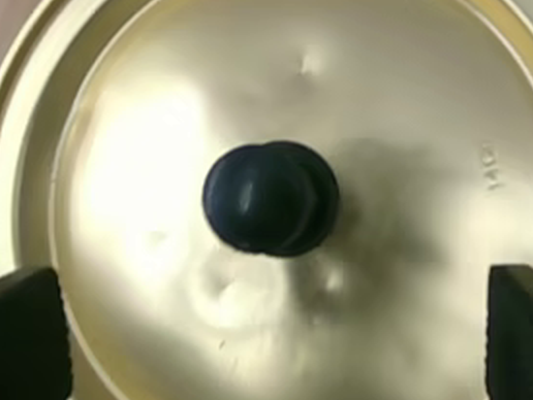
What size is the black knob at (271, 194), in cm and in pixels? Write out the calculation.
Actual size ≈ 2.3 cm
Edges: (271, 142), (271, 253)
Size in pixels = 253 - 142 = 111 px
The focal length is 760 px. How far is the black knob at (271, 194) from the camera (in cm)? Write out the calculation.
Depth = focal length · actual size / size in pixels = 760 · 2.3 / 111 = 15.7 cm
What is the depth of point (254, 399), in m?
0.18
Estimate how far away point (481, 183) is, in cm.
17.8
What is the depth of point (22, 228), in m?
0.19
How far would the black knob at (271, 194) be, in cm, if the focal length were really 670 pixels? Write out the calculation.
Depth = focal length · actual size / size in pixels = 670 · 2.3 / 111 = 13.9 cm
